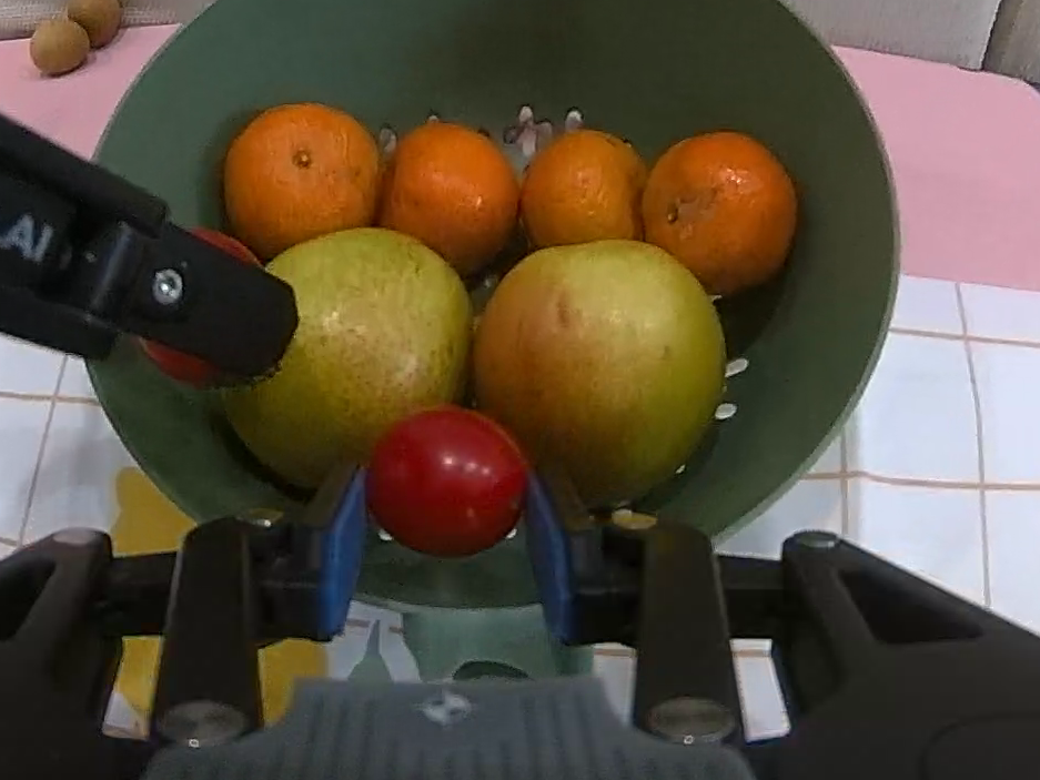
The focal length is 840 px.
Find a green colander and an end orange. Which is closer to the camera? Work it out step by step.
Green colander: at (525, 22), depth: about 23.9 cm
End orange: at (723, 208), depth: about 19.1 cm
Comparison: 19.1 < 23.9
Closer to the camera: end orange
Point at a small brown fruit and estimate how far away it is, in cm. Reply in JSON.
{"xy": [93, 8], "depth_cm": 32.3}
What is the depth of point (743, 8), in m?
0.203
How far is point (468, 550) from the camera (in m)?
0.130
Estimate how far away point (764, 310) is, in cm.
20.0
